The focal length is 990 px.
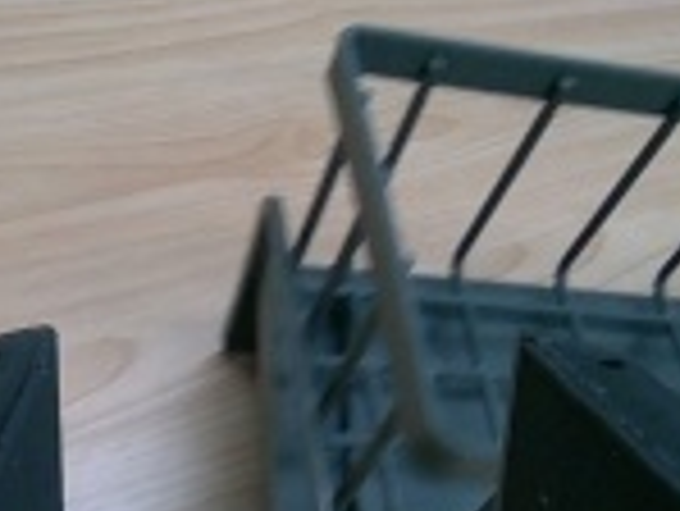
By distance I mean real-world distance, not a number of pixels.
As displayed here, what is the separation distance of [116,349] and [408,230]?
10.6 cm

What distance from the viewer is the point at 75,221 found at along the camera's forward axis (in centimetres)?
27.7

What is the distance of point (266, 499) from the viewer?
23.6cm

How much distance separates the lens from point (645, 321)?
10.76 inches

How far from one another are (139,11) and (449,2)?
0.422 ft

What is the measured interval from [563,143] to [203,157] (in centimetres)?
13.5

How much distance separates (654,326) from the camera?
27.4cm

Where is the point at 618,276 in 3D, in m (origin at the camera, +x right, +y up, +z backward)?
(0.087, -0.008, -0.332)

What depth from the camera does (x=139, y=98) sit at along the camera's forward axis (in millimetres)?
320

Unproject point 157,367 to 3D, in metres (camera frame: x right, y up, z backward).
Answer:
(-0.048, -0.029, -0.253)

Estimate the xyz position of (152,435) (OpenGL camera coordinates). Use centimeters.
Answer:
(-4.6, -4.5, -23.9)

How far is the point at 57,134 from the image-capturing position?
0.297 m

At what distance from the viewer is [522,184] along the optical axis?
0.348 meters

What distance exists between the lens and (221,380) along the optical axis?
25.6 cm

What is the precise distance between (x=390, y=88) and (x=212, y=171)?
84 millimetres

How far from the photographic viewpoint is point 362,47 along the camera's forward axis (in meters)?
0.200
